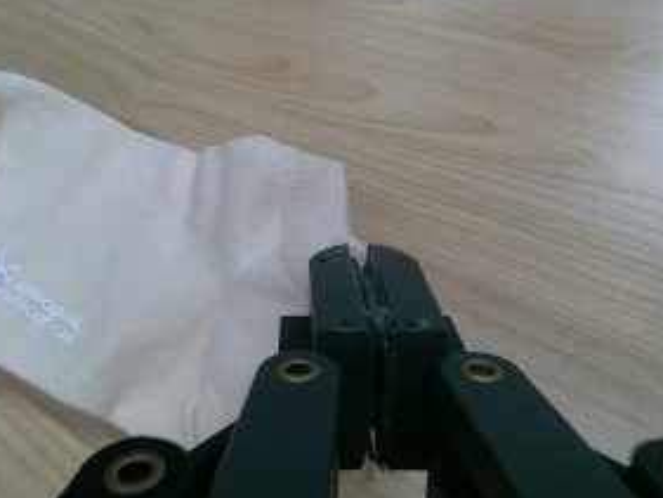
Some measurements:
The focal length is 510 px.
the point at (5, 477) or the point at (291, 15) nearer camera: The point at (5, 477)
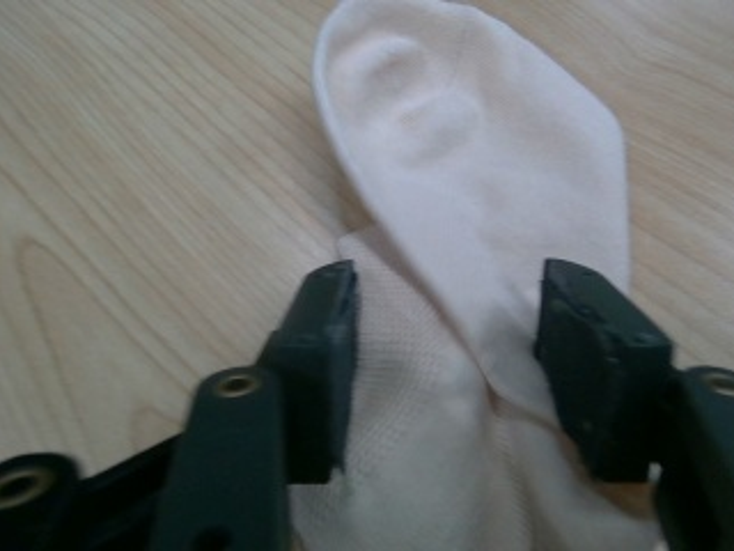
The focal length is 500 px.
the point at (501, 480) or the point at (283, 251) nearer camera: The point at (501, 480)
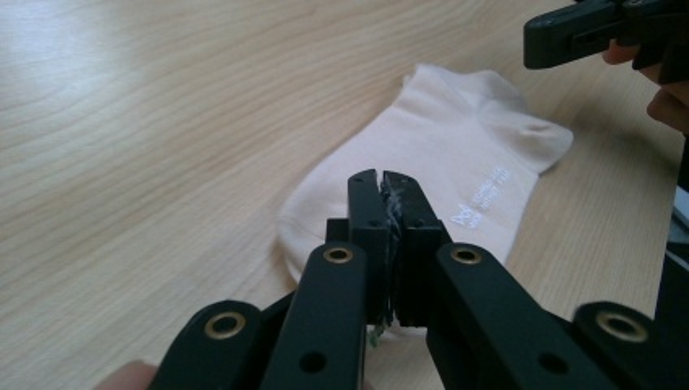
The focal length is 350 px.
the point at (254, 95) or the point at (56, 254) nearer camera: The point at (56, 254)
